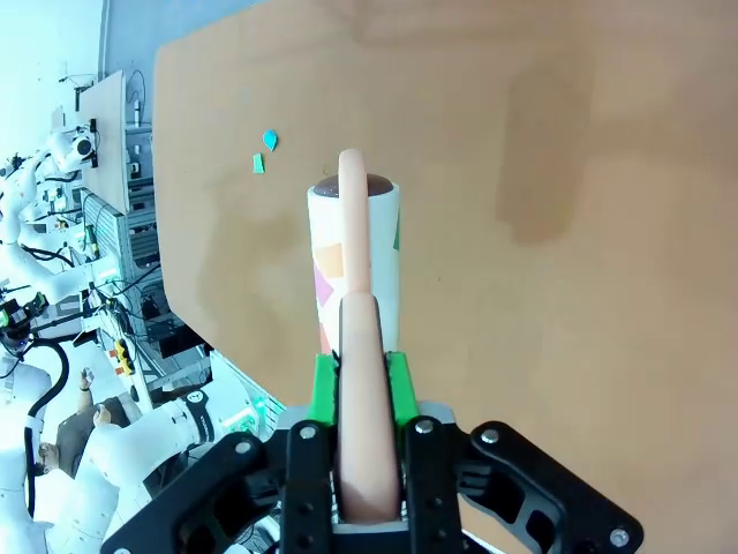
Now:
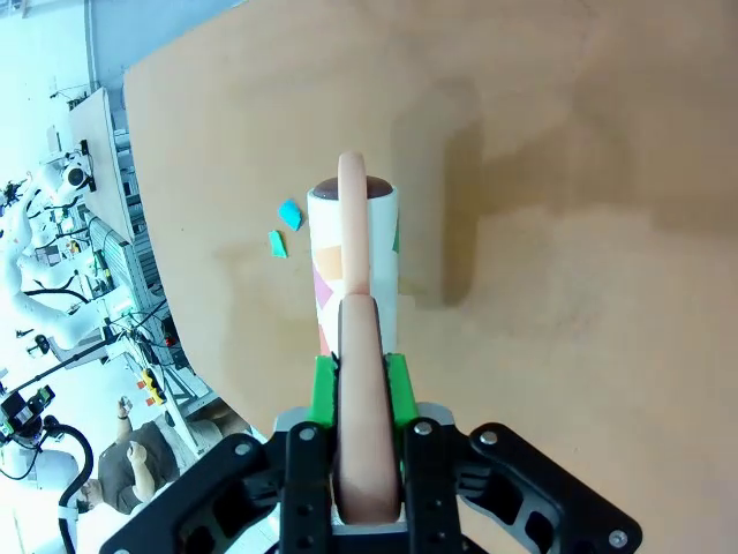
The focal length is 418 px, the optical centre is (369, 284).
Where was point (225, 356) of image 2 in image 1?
[202, 278]
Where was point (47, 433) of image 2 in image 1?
[33, 344]
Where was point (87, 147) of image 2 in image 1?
[95, 125]
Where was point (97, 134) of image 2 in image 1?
[108, 114]
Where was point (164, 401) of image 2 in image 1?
[132, 371]
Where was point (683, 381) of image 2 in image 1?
[497, 209]
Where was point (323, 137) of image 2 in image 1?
[298, 87]
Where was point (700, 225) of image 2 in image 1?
[491, 108]
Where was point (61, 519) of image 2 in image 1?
[27, 428]
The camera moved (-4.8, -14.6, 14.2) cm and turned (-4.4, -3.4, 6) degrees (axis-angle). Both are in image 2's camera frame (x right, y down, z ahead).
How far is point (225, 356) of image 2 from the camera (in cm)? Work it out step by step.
In image 1: (202, 278)
Lens distortion: too large to triangulate
Depth by eye: about 60.7 cm
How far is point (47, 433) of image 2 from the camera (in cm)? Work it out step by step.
In image 1: (33, 344)
Lens distortion: too large to triangulate
Depth by eye: about 62.9 cm
